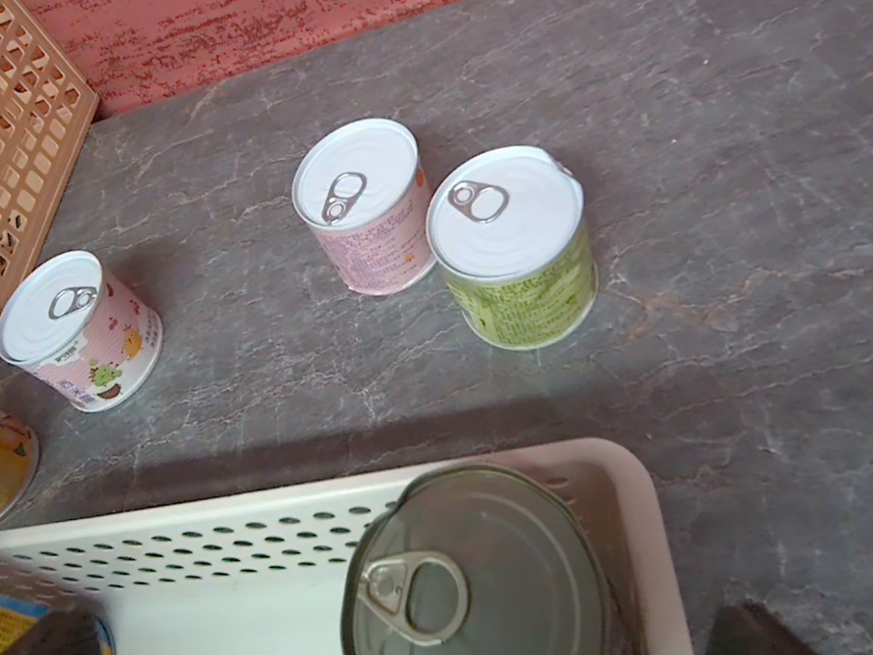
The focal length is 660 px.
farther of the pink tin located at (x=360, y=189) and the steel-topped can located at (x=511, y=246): the pink tin
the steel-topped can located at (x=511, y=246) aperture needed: 0.067 metres
